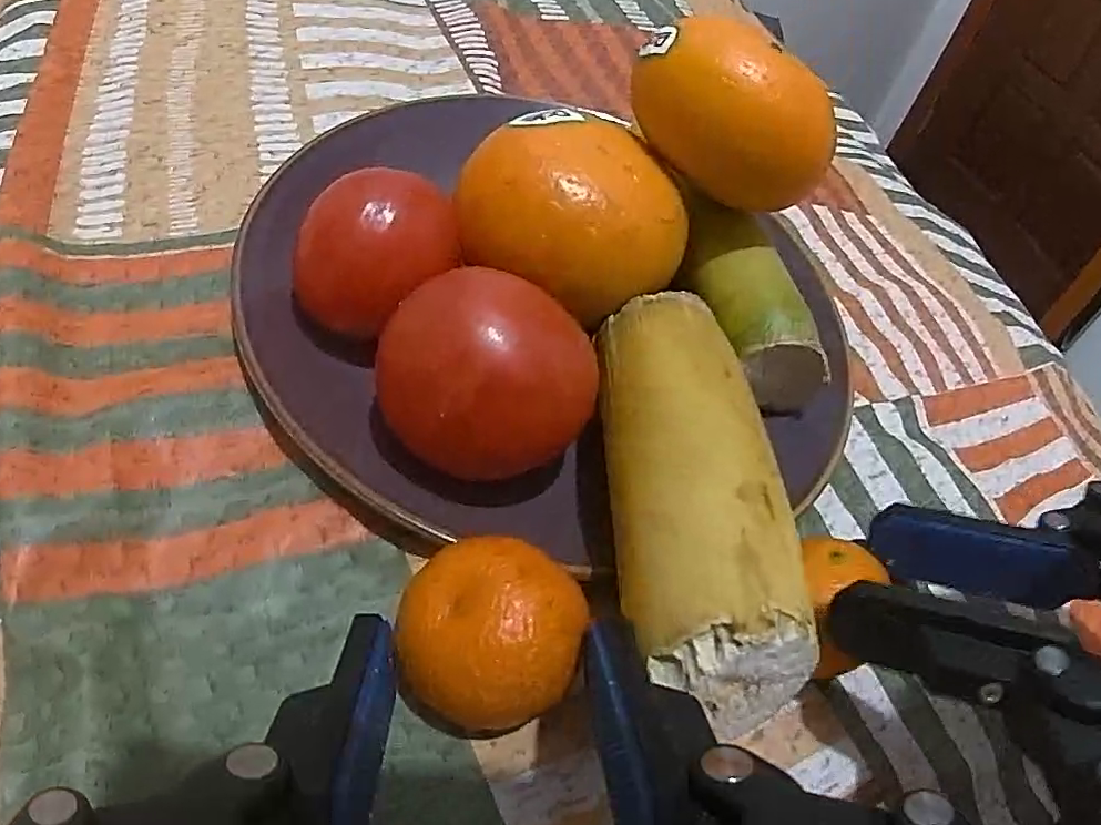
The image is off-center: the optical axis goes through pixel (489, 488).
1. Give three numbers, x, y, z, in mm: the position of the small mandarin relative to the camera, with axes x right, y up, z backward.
(-1, -32, -115)
